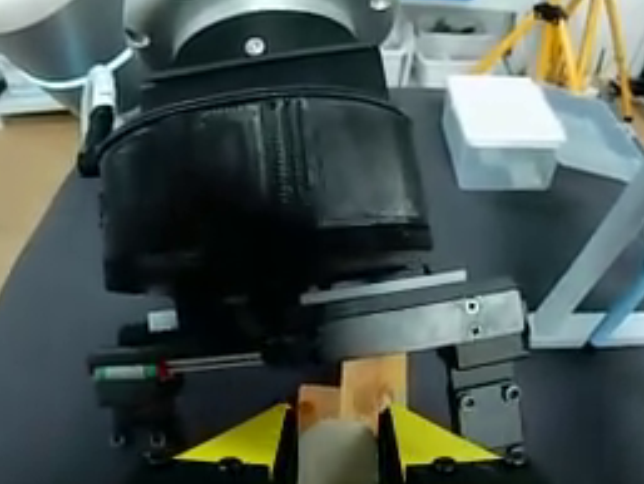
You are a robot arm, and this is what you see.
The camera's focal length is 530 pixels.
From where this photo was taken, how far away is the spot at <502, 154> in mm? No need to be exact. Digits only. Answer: 487
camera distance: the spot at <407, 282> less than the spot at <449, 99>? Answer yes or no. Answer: yes
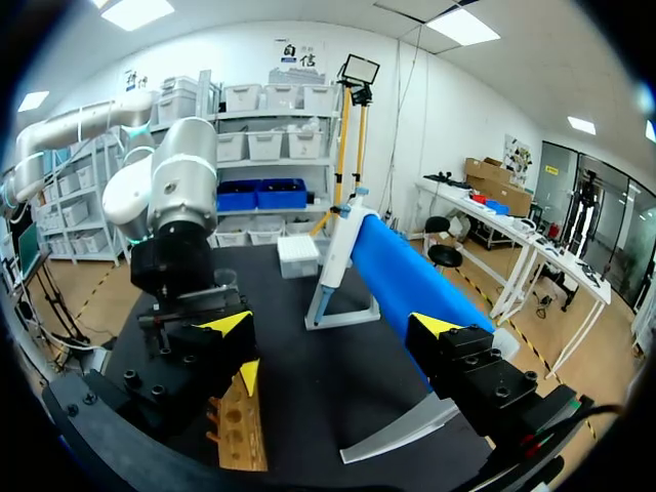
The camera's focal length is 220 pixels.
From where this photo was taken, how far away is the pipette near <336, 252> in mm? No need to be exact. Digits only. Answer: 286
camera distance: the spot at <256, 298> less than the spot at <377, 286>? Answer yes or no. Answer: no
